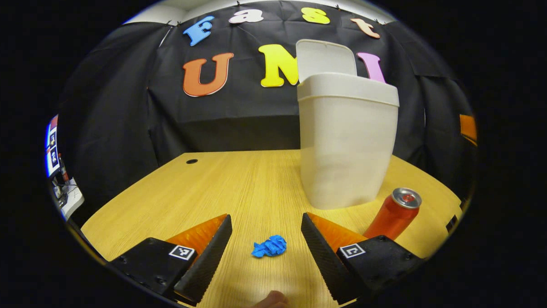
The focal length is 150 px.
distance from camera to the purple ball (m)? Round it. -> purple ball not visible
Now find how far the surface at x=369, y=156 is from the surface at x=253, y=197. Measure in m. Round it. -> approximately 0.27 m
Locate a small blue crumpled paper ball and estimate the distance from the camera (m). -> x=269, y=245, 0.17 m
Which is closer: the surface at x=331, y=213, the surface at x=307, y=261? -> the surface at x=307, y=261
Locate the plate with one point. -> plate not found
